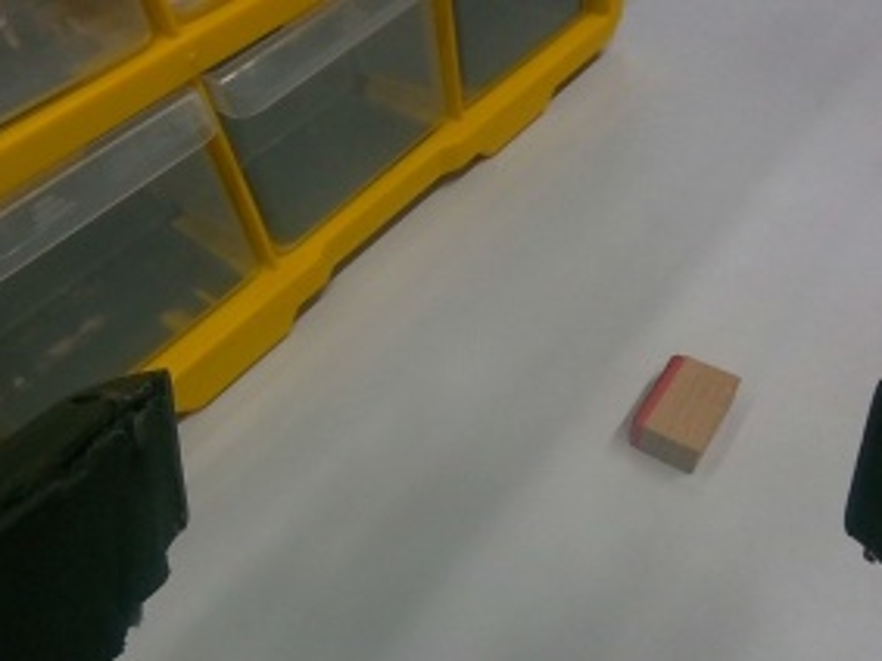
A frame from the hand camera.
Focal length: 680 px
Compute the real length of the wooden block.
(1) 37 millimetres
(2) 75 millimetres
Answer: 1
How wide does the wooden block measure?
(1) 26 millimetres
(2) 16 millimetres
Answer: 1
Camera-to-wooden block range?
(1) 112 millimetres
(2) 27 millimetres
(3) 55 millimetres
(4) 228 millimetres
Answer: 4
